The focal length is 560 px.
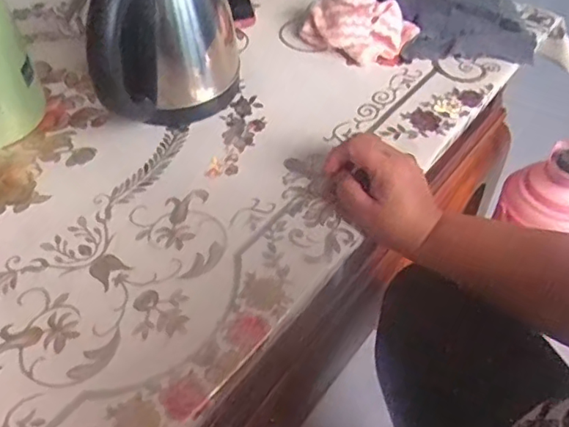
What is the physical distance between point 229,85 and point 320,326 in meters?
0.312

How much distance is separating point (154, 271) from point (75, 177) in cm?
15.1

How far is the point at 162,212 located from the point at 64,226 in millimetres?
93

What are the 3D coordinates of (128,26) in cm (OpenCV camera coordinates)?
(-14.7, -17.6, 52.6)

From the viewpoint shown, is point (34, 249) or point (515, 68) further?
point (515, 68)

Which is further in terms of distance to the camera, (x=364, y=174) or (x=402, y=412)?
(x=402, y=412)

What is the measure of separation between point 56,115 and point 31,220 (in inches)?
6.17

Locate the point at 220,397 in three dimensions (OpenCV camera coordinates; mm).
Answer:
(-50, 142, 441)

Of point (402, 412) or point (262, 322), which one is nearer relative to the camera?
point (262, 322)

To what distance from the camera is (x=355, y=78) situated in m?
0.717

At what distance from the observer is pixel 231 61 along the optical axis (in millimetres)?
656

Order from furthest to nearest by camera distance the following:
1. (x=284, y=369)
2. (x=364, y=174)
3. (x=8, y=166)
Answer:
(x=284, y=369) → (x=8, y=166) → (x=364, y=174)

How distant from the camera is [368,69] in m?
0.711

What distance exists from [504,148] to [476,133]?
83 millimetres

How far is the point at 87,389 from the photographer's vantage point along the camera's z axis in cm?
43.4

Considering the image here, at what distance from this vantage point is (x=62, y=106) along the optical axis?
0.651 m

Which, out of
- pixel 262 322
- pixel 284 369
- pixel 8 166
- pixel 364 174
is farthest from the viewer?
pixel 284 369

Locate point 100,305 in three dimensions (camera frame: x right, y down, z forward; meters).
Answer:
(-0.156, 0.078, 0.482)

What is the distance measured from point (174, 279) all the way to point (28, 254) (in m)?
0.139

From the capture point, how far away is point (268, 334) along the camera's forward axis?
0.467 m

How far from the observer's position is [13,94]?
585mm

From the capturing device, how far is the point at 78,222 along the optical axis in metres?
0.542

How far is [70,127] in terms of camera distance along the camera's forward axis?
2.063 ft
